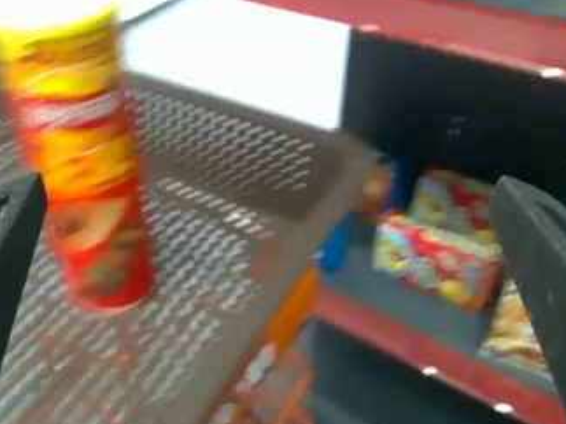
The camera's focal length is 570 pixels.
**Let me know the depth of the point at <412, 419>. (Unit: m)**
1.05

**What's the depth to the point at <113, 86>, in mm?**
280

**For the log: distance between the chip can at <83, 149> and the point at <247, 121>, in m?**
0.18

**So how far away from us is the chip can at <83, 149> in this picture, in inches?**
11

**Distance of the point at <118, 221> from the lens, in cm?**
33

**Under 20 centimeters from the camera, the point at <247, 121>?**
No

